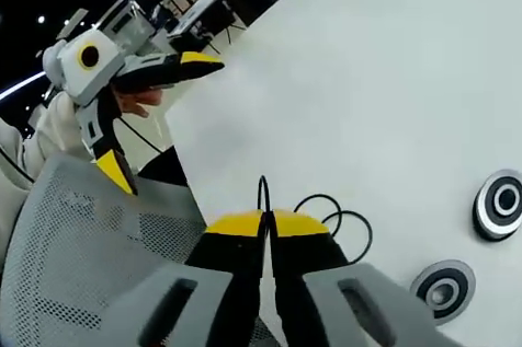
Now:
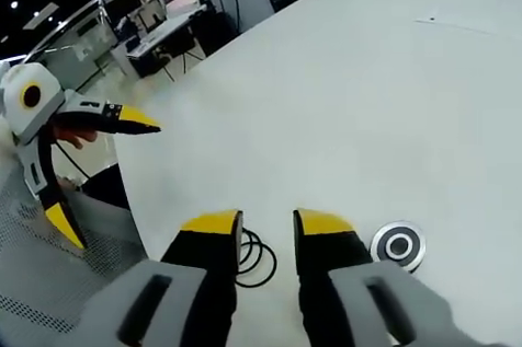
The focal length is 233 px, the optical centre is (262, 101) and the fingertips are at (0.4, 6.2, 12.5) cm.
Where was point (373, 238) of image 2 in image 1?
[480, 192]
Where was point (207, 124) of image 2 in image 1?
[265, 84]
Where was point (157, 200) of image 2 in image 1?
[219, 172]
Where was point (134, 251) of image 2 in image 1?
[196, 232]
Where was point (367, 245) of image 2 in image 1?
[471, 202]
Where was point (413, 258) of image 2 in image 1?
[521, 213]
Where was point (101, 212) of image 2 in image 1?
[156, 195]
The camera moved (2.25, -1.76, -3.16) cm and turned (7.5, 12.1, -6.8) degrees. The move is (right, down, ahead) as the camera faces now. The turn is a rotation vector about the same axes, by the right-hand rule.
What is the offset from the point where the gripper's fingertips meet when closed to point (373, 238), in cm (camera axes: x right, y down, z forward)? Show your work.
Same point in image 1: (480, 192)
Lens distortion: too large to triangulate
Depth ≈ 13.1 cm
Right of the camera ≈ 7.9 cm
Down from the camera ≈ 9.8 cm
From the fingertips = (right, down, depth) − fingertips = (7.9, 9.8, 13.1) − (0.4, 6.2, 12.5) = (7.5, 3.6, 0.6) cm
Between the fingers? no
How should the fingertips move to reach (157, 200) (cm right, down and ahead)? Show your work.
Same point in image 1: (219, 172)
Lens distortion: too large to triangulate
Depth ≈ 25.9 cm
Right of the camera ≈ -13.5 cm
Down from the camera ≈ 12.9 cm
From the fingertips = (right, down, depth) − fingertips = (-13.5, 12.9, 25.9) − (0.4, 6.2, 12.5) = (-13.9, 6.7, 13.4) cm
Between the fingers? no
